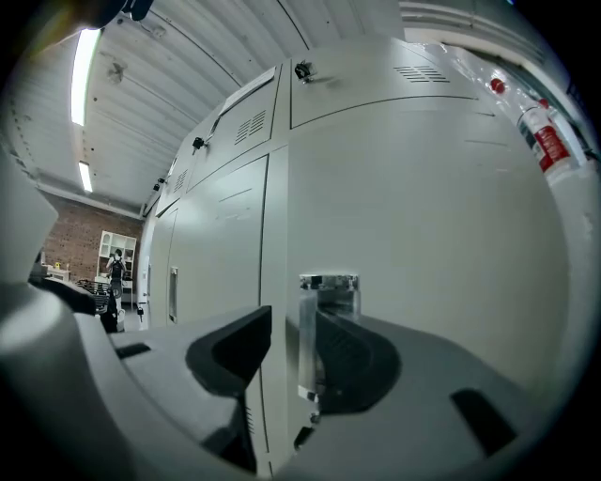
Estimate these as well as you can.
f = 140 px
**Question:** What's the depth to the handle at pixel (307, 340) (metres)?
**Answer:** 0.109

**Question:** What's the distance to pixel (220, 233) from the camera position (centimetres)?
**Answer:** 17.8

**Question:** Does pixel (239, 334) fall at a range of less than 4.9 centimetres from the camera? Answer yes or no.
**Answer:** no

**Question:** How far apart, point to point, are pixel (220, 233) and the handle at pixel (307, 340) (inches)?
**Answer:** 6.4

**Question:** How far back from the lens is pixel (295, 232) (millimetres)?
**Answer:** 124

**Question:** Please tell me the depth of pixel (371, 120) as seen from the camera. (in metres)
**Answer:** 0.108

